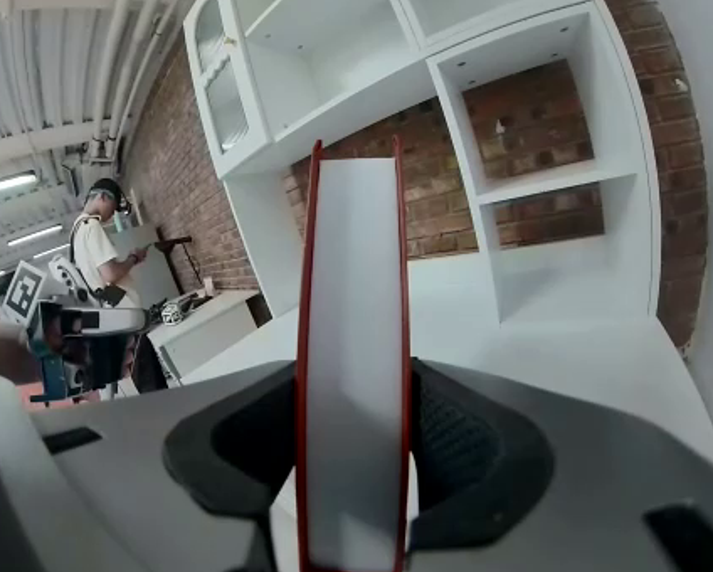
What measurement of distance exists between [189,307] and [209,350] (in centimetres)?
33.4

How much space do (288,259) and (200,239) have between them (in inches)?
46.87

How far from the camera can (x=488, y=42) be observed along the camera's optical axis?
24.7 centimetres

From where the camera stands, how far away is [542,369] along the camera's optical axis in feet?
1.093

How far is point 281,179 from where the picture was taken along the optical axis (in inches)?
39.05

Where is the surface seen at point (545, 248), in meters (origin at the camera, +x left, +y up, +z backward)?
(-0.464, 0.078, -0.534)

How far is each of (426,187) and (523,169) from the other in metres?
0.278

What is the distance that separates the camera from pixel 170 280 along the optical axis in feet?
7.441

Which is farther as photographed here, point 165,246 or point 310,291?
point 165,246

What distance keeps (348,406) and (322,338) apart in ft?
0.082

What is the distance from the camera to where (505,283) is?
57.2 cm

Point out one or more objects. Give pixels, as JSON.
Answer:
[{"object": "person", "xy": [103, 249]}]

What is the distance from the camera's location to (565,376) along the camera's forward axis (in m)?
0.303

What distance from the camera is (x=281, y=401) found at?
8.3 cm

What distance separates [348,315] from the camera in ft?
0.283

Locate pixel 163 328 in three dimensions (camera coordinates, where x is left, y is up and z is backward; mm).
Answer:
(1034, -264, -1200)

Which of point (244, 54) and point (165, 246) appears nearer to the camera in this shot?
point (244, 54)
